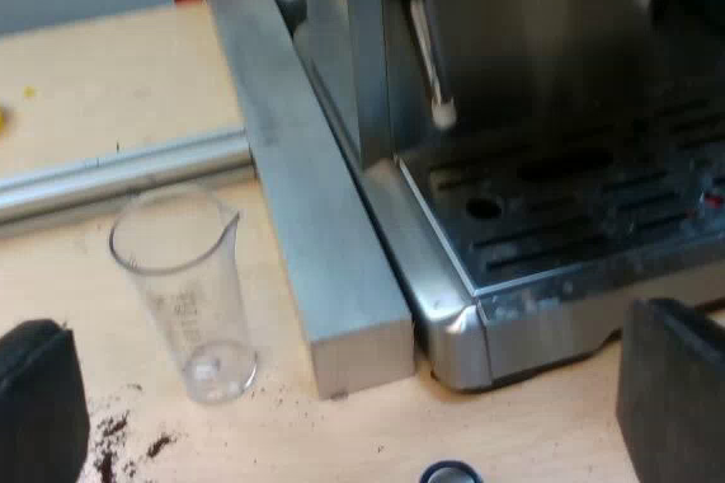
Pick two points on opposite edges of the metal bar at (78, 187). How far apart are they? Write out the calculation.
True span ≈ 2.4 cm
Endpoints: (74, 170), (83, 205)
Span in pixels = √((83 − 74)² + (205 − 170)²) = 36 px
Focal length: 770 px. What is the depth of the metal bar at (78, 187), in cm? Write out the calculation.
Distance from the camera = focal length × true span / span in pixels = 770 × 2.4 / 36 = 51.3 cm
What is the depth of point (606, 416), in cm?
36.9
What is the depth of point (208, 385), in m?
0.38
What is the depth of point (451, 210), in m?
0.41
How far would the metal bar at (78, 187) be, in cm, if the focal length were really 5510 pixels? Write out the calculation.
Distance from the camera = focal length × true span / span in pixels = 5510 × 2.4 / 36 = 367.3 cm
